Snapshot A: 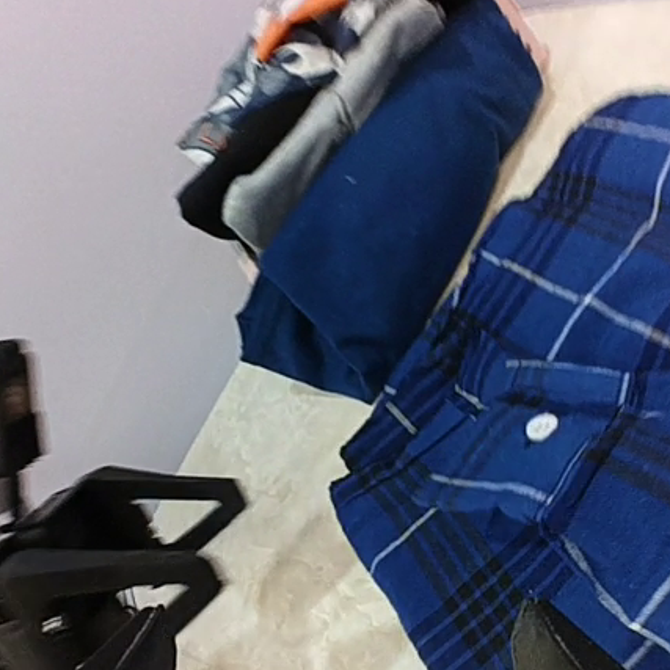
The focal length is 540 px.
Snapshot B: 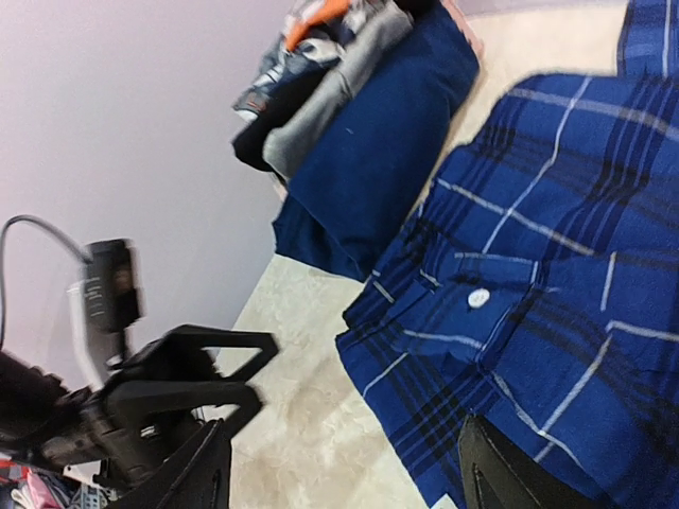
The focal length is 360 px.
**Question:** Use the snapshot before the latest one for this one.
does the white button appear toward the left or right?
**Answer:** right

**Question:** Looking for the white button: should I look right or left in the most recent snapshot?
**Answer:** right

